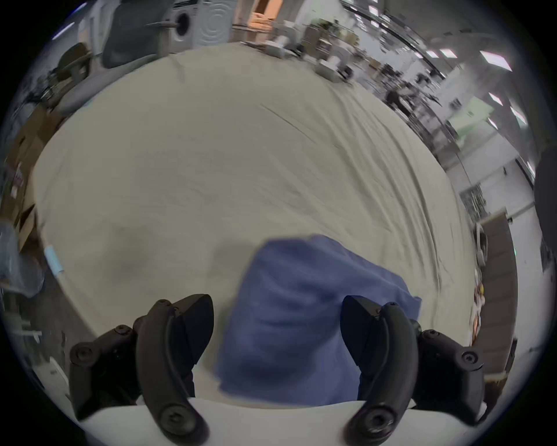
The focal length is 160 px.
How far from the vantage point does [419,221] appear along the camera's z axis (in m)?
0.26

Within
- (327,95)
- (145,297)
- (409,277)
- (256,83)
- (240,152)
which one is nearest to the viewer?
(145,297)

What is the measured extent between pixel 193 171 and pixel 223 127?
0.08 metres

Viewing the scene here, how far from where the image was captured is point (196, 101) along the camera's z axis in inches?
7.47

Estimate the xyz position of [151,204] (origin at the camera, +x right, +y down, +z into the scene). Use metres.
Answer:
(-0.122, -0.018, 0.127)

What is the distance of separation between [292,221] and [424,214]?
335 millimetres

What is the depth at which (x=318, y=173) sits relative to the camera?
8.04 inches

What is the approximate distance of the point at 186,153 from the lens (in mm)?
157

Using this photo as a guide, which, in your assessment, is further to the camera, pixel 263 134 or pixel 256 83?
pixel 256 83

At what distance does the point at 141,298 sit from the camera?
9.7cm

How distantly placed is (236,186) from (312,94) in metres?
0.31

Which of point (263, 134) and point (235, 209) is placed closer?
point (235, 209)

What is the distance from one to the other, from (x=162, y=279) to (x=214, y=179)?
0.357ft

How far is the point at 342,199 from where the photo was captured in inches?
7.95

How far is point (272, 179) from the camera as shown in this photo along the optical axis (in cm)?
17.9

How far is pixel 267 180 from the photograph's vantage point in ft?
0.58

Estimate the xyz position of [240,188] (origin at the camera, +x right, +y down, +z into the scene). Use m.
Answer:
(-0.039, -0.036, 0.164)

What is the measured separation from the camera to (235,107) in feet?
0.67

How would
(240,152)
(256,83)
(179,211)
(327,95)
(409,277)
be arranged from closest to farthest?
(179,211) < (240,152) < (409,277) < (256,83) < (327,95)

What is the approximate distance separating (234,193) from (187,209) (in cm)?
4.9

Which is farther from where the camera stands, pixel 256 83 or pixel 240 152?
pixel 256 83

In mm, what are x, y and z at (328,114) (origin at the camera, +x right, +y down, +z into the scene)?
(98, -216, 272)

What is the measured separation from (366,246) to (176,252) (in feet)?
0.69
